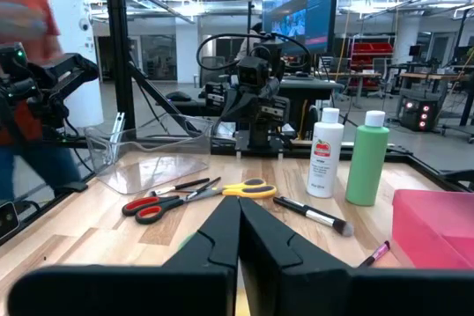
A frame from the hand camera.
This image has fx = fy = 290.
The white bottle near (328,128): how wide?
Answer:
1.8 in.
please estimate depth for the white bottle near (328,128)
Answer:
19.5 in.
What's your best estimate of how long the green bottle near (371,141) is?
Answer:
6.5 in.
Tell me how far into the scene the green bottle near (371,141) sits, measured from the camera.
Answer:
18.4 in.
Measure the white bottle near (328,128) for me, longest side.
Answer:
6.5 in.
